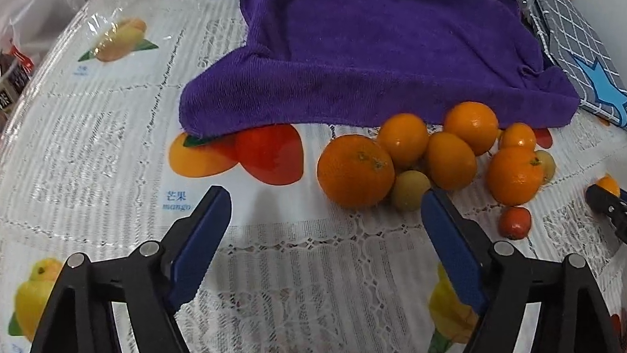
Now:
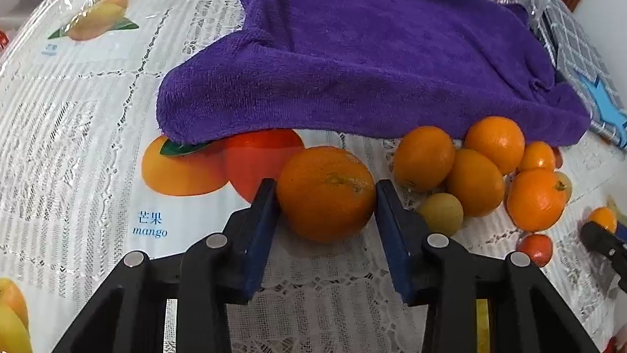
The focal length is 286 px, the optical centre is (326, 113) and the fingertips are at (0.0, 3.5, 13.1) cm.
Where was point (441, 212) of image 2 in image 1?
[413, 185]
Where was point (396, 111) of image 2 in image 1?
[377, 103]
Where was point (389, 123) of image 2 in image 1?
[373, 113]
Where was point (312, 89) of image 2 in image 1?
[303, 90]
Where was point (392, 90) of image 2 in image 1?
[368, 85]
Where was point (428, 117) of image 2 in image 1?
[405, 106]
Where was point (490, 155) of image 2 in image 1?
[465, 136]
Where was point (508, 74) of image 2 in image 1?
[495, 63]
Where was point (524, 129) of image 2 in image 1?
[502, 112]
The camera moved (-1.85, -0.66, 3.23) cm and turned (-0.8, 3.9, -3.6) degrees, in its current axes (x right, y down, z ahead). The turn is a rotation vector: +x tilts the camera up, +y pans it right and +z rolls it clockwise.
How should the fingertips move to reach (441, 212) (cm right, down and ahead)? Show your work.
In image 1: (413, 185)
Lens distortion: too large to triangulate
Estimated depth ≈ 12.1 cm
Right of the camera ≈ 5.4 cm
Down from the camera ≈ 4.7 cm
From the fingertips = (right, down, depth) − fingertips = (5.4, 4.7, 12.1) − (0.0, 3.5, 13.1) = (5.4, 1.2, -1.0) cm
Between the fingers? no
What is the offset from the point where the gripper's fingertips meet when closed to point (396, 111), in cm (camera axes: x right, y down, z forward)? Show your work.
In image 1: (377, 103)
Lens distortion: small
With the camera's turn undone = (377, 103) rotated by (0.8, -3.9, 3.6) degrees = (358, 102)
Parallax in x = 358 − 396 = -38 px
Pixels from centre = 358 − 326 = 32 px
Depth = (focal length × move right − pixels from centre × move ahead) ÷ parallax = (286 × (-1.85) − 32 × 3.23) ÷ (-38) = (-529.1 − 103.36) ÷ (-38) = -632.46 ÷ (-38) = 16.6 cm
Right of the camera = (x − centre x) × depth ÷ focal length = (396 − 326) × 16.6 ÷ 286 = 4.1 cm
Down from the camera = (y − centre y) × depth ÷ focal length = (111 − 113) × 16.6 ÷ 286 = -0.1 cm
From the fingertips = (right, down, depth) − fingertips = (4.1, -0.1, 16.6) − (0.0, 3.5, 13.1) = (4.1, -3.6, 3.5) cm
Between the fingers? no
